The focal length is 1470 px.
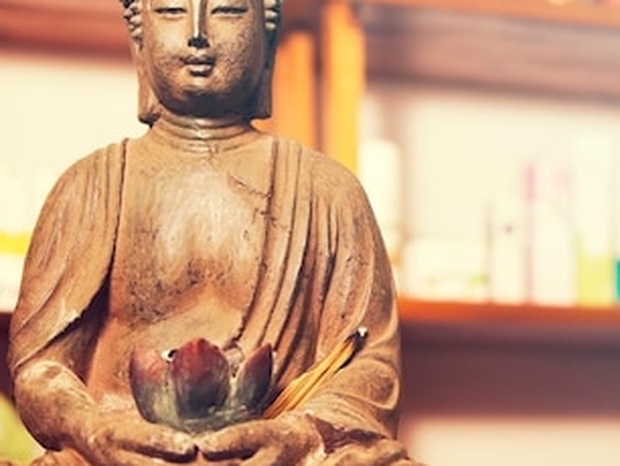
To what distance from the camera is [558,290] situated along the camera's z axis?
2.05 m

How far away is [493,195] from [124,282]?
3.61ft

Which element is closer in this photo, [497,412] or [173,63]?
[173,63]

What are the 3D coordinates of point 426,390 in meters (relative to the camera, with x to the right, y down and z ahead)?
(0.18, 0.25, 2.31)

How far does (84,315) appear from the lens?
4.49ft

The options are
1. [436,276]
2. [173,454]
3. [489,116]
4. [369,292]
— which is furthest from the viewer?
[489,116]

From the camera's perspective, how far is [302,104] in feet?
6.51

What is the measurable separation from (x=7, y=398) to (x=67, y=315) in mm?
724

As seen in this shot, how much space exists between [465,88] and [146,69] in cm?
107

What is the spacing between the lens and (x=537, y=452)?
7.75 ft

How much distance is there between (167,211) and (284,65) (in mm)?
675

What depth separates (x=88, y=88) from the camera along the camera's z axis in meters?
2.22

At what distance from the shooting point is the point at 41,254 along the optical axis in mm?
1406

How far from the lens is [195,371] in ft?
3.98

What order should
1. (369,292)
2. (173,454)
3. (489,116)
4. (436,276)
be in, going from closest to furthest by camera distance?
(173,454)
(369,292)
(436,276)
(489,116)

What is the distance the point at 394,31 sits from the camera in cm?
216

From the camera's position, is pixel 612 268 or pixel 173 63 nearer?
pixel 173 63

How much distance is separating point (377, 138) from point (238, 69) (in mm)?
955

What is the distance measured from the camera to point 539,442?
236cm

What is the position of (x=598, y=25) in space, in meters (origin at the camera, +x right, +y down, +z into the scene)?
(0.42, -0.30, 2.10)

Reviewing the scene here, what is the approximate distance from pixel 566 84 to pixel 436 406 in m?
0.58

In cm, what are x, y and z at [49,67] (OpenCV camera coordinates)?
(-38, -24, 221)

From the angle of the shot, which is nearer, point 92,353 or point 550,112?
point 92,353
